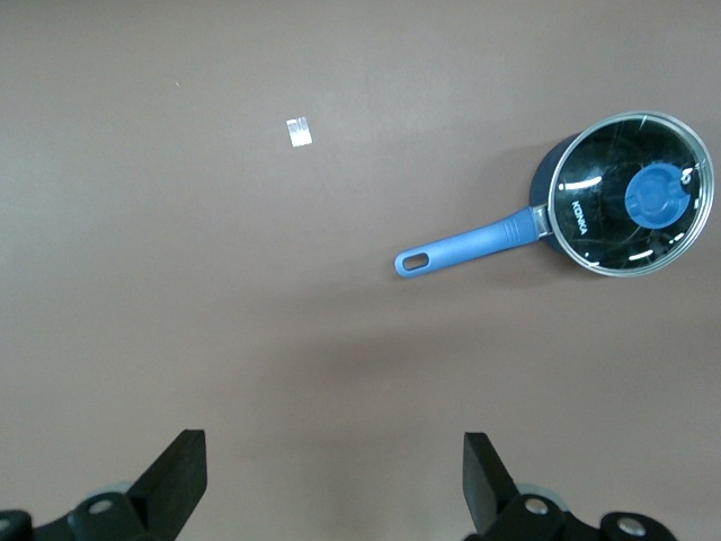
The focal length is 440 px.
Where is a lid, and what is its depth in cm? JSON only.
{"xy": [632, 185], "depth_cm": 41.4}
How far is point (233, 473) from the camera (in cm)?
61.7
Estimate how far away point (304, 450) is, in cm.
60.7
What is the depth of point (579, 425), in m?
0.587
